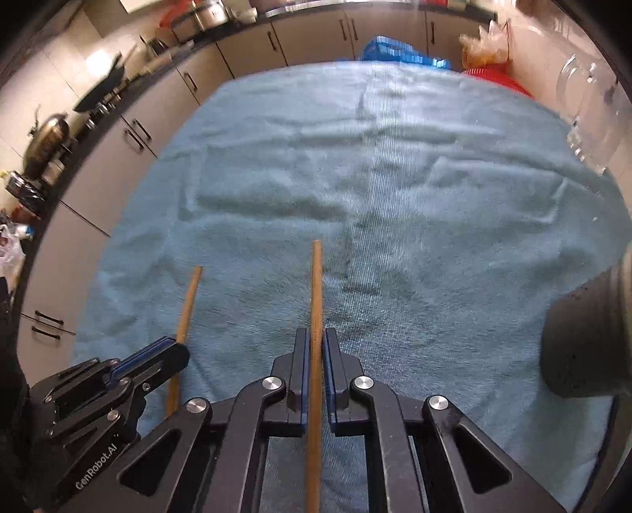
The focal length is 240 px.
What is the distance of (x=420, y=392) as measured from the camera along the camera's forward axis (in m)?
0.11

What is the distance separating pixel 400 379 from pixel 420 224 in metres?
0.10

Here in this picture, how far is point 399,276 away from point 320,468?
12.1cm

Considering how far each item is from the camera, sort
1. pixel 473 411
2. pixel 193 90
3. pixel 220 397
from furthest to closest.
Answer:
pixel 193 90 → pixel 220 397 → pixel 473 411

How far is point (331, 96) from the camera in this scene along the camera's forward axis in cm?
23.2

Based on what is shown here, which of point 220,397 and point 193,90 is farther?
point 193,90

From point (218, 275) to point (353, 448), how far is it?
14.7cm

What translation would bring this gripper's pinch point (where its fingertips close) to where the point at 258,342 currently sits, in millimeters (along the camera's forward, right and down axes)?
(15, -34, 7)

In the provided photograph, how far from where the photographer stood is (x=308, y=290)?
15.0cm

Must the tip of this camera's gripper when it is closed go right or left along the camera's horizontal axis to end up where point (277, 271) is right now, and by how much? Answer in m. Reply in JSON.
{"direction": "left", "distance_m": 0.024}

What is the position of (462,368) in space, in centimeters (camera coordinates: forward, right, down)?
(11.1, 8.6, 5.4)

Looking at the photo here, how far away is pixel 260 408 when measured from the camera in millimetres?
65

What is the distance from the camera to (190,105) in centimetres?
85.2

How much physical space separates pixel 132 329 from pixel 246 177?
0.17 metres

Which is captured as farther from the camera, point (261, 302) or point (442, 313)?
point (261, 302)

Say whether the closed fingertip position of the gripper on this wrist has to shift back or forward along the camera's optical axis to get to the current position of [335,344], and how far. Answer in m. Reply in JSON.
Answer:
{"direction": "back", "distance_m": 0.027}

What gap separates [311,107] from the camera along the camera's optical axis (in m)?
0.23

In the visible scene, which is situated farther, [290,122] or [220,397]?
[290,122]

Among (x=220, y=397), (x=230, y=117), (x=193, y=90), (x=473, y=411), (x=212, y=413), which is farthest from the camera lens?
(x=193, y=90)

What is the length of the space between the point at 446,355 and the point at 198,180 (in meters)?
0.26

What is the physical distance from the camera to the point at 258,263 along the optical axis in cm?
16.5

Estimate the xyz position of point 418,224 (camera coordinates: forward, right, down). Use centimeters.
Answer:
(15.0, 7.2, -3.3)

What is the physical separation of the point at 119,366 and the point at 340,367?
0.12m

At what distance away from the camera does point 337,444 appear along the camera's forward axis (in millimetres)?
111

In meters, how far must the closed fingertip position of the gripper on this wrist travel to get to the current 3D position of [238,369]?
0.05

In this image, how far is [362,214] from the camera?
161mm

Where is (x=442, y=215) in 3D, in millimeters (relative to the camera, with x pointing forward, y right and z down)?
(148, 92, -40)
